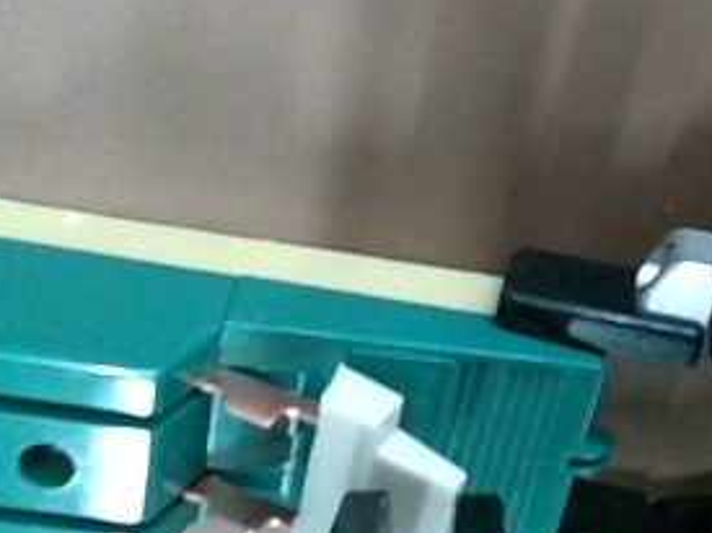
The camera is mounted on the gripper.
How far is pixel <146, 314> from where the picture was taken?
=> That's 0.167 m.
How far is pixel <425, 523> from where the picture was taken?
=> That's 0.160 m.
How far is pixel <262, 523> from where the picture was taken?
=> That's 0.183 m.
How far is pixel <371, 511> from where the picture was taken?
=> That's 0.156 m.
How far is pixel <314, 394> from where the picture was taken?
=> That's 0.175 m.
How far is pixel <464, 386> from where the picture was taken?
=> That's 0.175 m.
